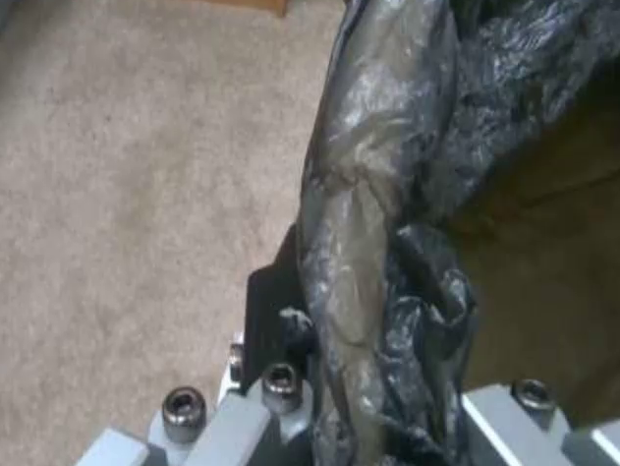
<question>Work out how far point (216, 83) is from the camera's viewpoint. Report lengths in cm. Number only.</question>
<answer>75.3</answer>
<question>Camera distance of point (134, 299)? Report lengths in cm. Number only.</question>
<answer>51.4</answer>
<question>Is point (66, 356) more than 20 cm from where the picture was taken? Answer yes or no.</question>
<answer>Yes</answer>
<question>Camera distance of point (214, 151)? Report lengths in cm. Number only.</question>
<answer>66.6</answer>
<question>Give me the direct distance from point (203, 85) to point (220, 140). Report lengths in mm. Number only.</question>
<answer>106</answer>
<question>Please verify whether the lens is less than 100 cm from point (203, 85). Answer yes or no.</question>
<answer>Yes</answer>
